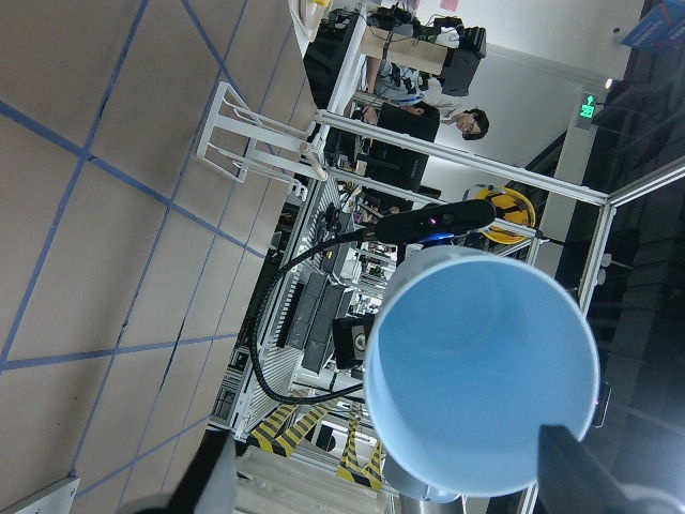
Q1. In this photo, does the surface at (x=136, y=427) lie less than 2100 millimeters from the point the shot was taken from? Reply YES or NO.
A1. YES

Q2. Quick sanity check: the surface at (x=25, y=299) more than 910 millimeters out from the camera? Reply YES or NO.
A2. NO

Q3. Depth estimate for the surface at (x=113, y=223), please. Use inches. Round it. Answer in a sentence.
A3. The z-distance from the camera to the surface at (x=113, y=223) is 25 inches.

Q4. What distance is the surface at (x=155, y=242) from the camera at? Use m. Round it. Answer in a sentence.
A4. The camera sees the surface at (x=155, y=242) at a depth of 0.76 meters.

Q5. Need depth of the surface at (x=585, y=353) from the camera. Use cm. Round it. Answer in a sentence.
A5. The surface at (x=585, y=353) lies at roughly 20 centimeters from the camera.

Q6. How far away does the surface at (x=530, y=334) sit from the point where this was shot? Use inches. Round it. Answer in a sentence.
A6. The camera is separated from the surface at (x=530, y=334) by 9 inches.

